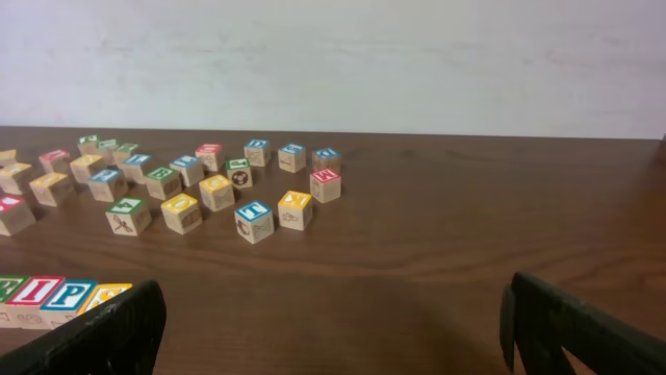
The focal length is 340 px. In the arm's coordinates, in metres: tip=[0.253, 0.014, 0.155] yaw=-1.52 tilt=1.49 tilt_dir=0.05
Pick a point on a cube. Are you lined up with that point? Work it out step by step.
Cube: pixel (255, 227)
Going straight down, the gripper lands: below the image
Error right in the image: about -0.079 m
Error up in the image: about 0.218 m
Image right, in the arm's axes = (cos(yaw), sin(yaw)) = (cos(-1.52), sin(-1.52)) = (0.051, -0.999)
Image up, in the arm's axes = (-sin(yaw), cos(yaw)) = (0.999, 0.051)
Move = error right * image right + error up * image up = -0.079 * (0.051, -0.999) + 0.218 * (0.999, 0.051) = (0.214, 0.090) m
New position = tip + move = (0.253, 0.014) + (0.214, 0.090) = (0.467, 0.104) m
Length of the move = sqrt(0.214^2 + 0.090^2) = 0.232 m
Lined up (within 0.02 m)? 0.232 >= 0.02, so no
